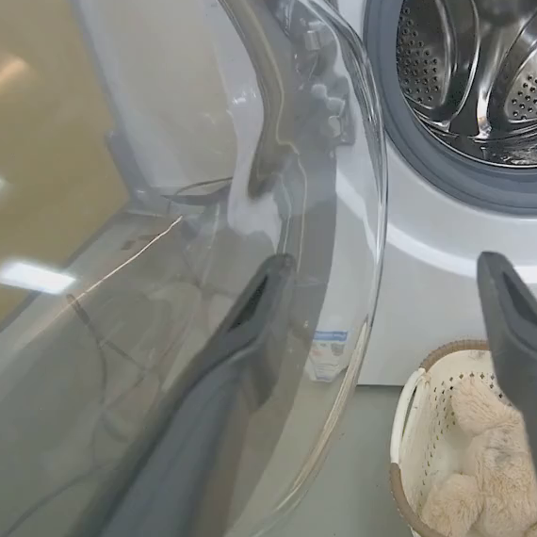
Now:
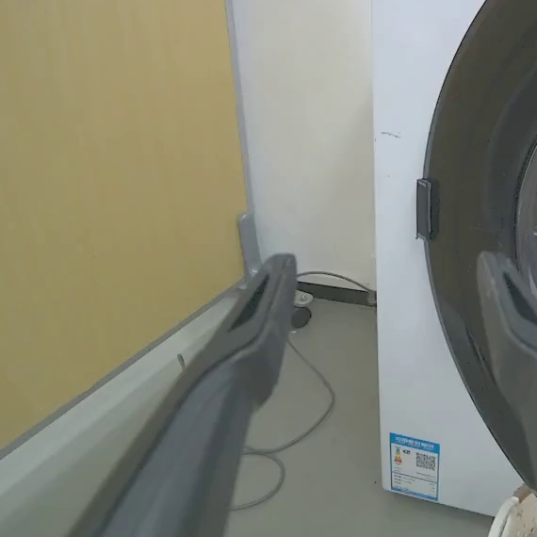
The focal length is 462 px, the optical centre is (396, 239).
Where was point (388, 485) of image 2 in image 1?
[314, 376]
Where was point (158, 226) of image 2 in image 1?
[6, 158]
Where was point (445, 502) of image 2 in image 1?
[366, 384]
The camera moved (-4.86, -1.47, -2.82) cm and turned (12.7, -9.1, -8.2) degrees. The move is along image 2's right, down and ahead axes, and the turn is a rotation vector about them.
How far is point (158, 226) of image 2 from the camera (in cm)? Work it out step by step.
Match in image 1: (6, 158)
Lens distortion: too large to triangulate
Depth by eye ≈ 88.7 cm
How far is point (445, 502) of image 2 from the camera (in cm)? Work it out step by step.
Match in image 1: (366, 384)
Lens distortion: small
With the camera's turn undone = (366, 384) rotated by (-12.7, 9.1, 8.2) degrees = (410, 505)
Disparity in x = 410 - 445 = -35 px
Pixels from centre = 410 - 396 = 14 px
Depth = (focal length × move right - pixels from centre × move ahead) / disparity = (462 × (-4.86) - 14 × (-2.82)) / (-35) = (-2245.32 - (-39.48)) / (-35) = -2205.84 / (-35) = 63.0 cm
